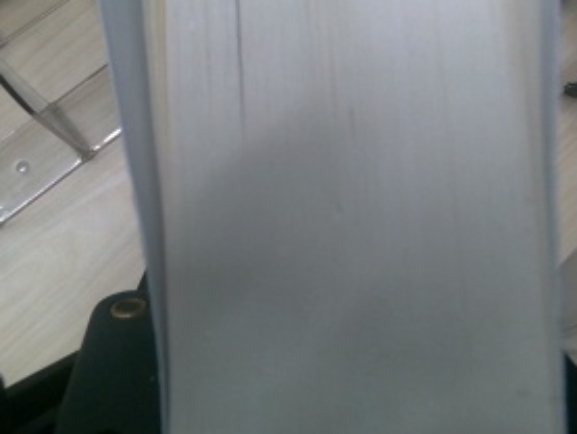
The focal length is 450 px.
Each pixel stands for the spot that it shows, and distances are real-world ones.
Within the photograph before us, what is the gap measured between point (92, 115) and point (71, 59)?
4.3 cm

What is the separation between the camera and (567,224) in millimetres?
372

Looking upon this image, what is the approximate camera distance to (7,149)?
0.947ft

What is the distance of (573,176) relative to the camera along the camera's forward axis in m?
0.38

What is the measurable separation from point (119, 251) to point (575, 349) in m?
0.42

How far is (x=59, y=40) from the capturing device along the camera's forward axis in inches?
11.80

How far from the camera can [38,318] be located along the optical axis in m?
0.29

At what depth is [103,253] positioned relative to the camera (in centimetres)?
29.9

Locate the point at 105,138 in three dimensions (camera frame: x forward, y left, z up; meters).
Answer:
(0.303, 0.128, 0.055)

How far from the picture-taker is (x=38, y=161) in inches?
11.52

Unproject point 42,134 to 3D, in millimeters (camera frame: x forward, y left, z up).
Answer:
(294, 170, 57)

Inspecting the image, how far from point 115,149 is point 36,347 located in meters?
0.14

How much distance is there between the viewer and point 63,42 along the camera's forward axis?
0.985ft

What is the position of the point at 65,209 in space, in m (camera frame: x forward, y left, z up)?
(0.296, 0.153, 0.005)

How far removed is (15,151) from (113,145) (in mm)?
66

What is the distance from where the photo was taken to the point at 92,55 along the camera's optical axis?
304 mm
